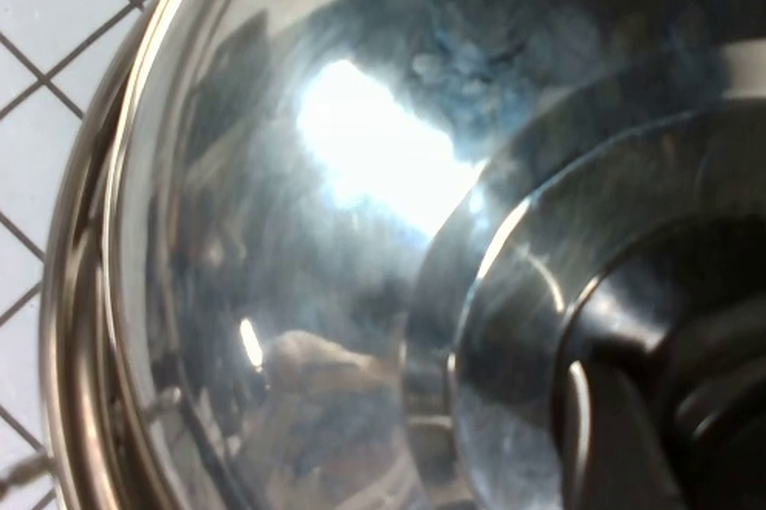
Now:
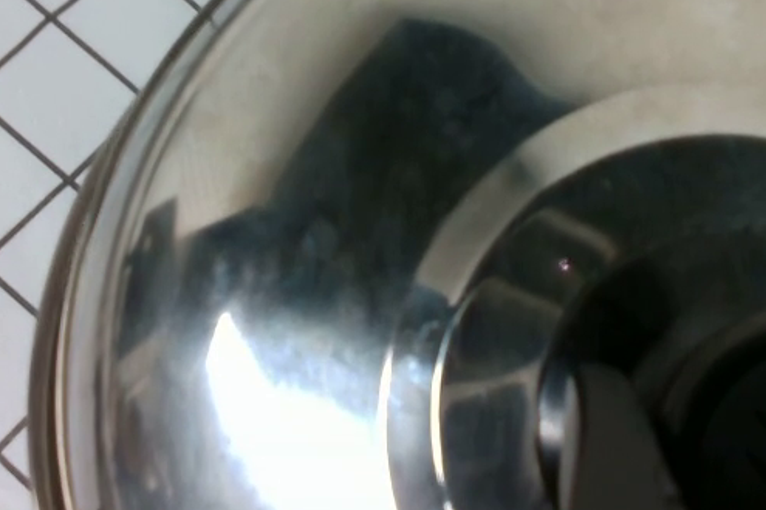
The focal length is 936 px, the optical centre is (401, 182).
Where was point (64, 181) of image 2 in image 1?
[40, 80]
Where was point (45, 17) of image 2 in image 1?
out of view
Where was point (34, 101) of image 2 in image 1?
out of view
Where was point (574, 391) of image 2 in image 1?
on the gripper
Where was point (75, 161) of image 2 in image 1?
[53, 59]
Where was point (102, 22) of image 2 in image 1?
out of view
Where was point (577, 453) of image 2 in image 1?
on the gripper
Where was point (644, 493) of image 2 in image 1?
on the gripper
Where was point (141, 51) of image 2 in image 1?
out of view
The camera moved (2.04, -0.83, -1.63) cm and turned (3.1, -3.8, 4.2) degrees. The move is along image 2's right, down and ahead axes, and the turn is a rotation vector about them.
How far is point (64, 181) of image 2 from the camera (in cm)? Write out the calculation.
Same point in image 1: (40, 80)
Lens distortion: small
With the camera's turn undone = (40, 80) rotated by (-3.1, 3.8, -4.2) degrees = (106, 156)
Shift in x = 106 - 64 = 42 px
Pixels from centre = 106 - 401 = -295 px
Depth = (focal length * move right - pixels from centre * move ahead) / shift = (936 * 2.04 - (-295) * (-1.63)) / 42 = (1909.44 - 480.85) / 42 = 1428.59 / 42 = 34.0 cm
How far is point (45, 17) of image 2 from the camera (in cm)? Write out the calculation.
Same point in image 1: out of view, so can't triangulate
Depth by eye ≈ 34.7 cm
